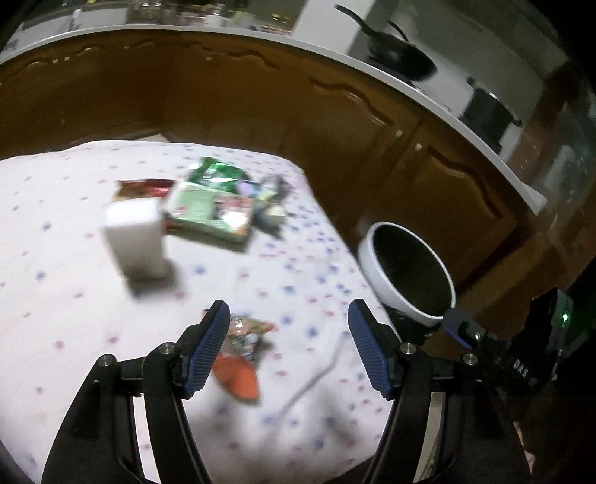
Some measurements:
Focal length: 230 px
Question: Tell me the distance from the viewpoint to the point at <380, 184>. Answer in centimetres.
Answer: 69.3

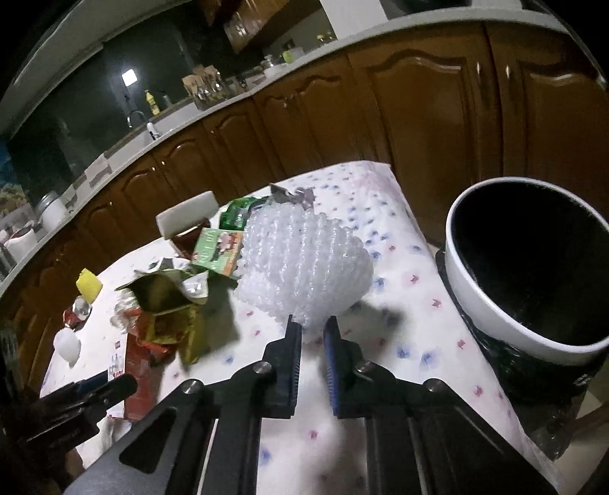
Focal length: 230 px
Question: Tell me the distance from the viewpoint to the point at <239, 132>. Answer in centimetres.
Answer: 127.4

